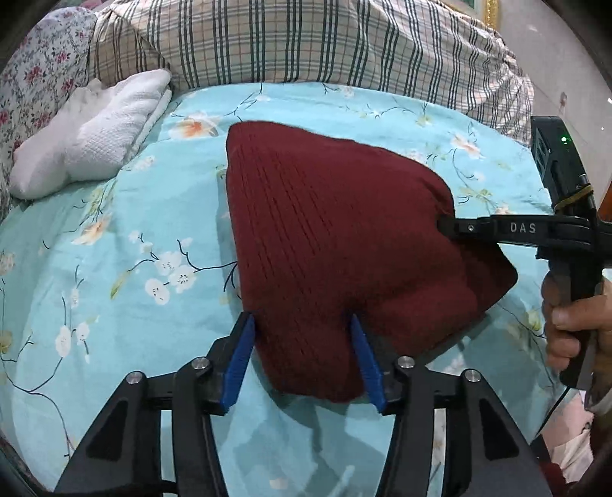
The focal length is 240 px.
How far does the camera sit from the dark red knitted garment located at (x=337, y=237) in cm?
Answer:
13.4
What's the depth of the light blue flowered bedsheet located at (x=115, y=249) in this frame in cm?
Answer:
17.1
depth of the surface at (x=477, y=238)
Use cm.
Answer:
15.8
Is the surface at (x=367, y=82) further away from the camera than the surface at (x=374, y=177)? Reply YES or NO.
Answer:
YES
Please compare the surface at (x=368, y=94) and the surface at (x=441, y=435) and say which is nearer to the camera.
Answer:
surface at (x=441, y=435)
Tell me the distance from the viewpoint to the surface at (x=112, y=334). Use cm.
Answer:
12.4
